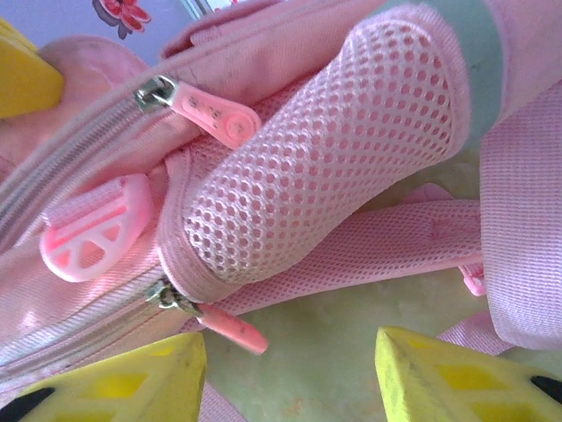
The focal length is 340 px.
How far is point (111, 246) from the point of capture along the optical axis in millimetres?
103

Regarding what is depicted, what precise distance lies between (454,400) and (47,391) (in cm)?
7.3

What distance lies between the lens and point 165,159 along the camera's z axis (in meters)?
0.124

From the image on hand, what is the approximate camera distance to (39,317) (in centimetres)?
11.7

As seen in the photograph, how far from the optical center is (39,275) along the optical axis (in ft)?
0.388

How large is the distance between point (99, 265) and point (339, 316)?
15.7 cm

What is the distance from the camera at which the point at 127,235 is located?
105 millimetres

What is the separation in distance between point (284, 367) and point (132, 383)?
0.531 ft

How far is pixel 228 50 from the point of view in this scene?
11.5 cm

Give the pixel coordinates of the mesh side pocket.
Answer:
(316,149)

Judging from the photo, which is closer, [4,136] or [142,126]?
[142,126]

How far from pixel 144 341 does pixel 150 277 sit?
0.036 meters

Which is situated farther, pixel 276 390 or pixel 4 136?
pixel 276 390

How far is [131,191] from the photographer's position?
11.0 centimetres

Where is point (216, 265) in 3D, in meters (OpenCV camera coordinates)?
(-0.019, 0.015, 0.097)

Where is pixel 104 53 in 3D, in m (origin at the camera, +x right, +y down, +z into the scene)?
(-0.081, -0.071, 0.152)

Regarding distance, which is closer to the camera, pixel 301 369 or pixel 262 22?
pixel 262 22

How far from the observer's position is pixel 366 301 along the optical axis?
21.7cm
